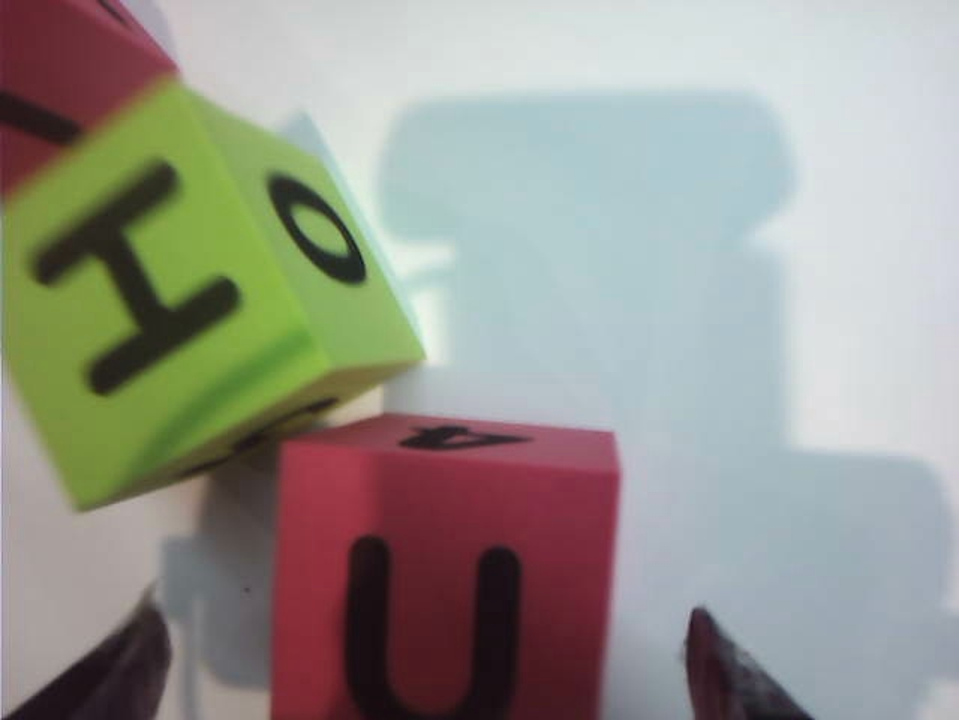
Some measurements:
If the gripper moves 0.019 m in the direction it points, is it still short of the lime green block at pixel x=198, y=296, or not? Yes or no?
Yes.
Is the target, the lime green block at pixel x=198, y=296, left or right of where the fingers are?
Left.
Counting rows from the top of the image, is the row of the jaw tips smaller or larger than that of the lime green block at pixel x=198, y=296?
Larger.
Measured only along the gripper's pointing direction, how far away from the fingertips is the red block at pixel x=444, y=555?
5 mm.
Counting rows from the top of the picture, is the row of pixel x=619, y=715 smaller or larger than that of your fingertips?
Larger.
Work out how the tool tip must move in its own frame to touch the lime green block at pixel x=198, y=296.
35 mm to the left; 36 mm up; 30 mm forward.
